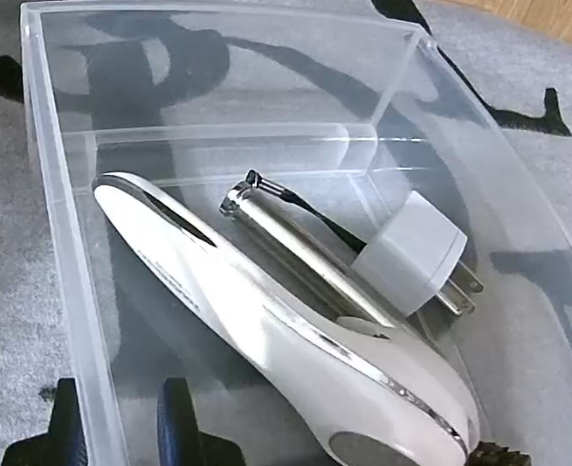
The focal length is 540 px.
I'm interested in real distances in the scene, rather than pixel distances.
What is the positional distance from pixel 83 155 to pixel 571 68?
42.2cm

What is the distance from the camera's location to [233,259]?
0.16 meters

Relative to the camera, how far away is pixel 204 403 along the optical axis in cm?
16.5

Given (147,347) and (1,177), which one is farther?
(1,177)

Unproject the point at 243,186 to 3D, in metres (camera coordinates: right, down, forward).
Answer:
(-0.016, -0.018, 0.204)

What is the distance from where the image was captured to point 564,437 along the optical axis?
205mm

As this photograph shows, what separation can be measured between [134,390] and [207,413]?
0.081 ft

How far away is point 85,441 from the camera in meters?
0.08

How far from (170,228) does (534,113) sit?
0.33 metres

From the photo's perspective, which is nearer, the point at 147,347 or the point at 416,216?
the point at 147,347

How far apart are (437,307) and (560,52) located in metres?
0.34

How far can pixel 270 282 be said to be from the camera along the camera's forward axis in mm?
158

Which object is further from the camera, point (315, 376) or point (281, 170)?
point (281, 170)

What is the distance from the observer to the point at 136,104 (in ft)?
0.61

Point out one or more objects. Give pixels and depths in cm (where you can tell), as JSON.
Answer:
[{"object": "white plug adapter", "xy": [416, 255], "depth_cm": 18.2}, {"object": "clear plastic bin", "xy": [566, 255]}]

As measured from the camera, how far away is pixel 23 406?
143 mm

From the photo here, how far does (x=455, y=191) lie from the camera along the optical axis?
0.694ft

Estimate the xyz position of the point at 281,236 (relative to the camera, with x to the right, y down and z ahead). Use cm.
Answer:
(-0.2, 0.1, 19.6)
